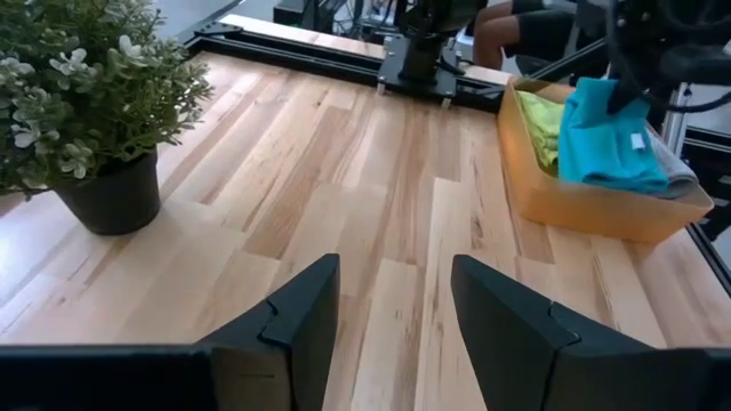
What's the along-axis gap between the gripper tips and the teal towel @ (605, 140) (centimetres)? The teal towel @ (605, 140) is 28.2 centimetres ahead.
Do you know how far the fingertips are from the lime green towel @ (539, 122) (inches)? About 16.6 inches from the lime green towel @ (539, 122).
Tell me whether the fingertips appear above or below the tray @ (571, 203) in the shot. The fingertips appear below the tray @ (571, 203) in the shot.
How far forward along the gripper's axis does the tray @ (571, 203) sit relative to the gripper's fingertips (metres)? 0.281 metres from the fingertips.
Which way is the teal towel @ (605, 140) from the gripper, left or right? Looks like right.
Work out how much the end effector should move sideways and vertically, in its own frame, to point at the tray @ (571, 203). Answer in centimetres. In the gripper's frame, pointing the fingers straight at the tray @ (571, 203) calls for a shift of 20.9 centimetres to the right and 7.5 centimetres down.
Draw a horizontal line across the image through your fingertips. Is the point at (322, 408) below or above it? In the image, the point at (322, 408) is below the fingertips.
